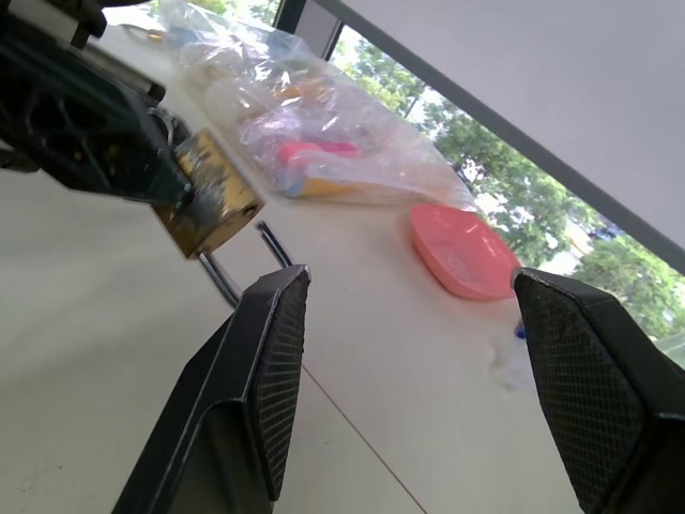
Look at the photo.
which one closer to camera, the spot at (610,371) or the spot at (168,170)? the spot at (610,371)
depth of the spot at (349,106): 0.549 meters
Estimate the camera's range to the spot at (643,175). 0.566 meters
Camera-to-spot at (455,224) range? 0.534 meters
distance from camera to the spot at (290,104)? 0.526 meters
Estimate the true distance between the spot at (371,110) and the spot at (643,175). 0.380 meters
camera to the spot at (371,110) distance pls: 0.552 meters
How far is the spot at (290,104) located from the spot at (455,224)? 0.256 meters
